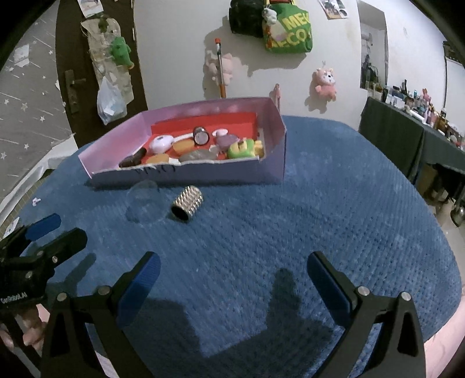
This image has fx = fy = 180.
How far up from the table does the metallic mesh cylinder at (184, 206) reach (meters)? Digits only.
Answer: 0.023
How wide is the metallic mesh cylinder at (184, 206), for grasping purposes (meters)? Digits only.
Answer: 0.023
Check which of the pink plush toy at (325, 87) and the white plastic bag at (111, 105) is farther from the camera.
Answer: pink plush toy
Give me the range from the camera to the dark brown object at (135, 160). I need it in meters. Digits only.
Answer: 0.261
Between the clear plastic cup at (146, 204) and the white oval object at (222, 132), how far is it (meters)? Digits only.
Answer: 0.194
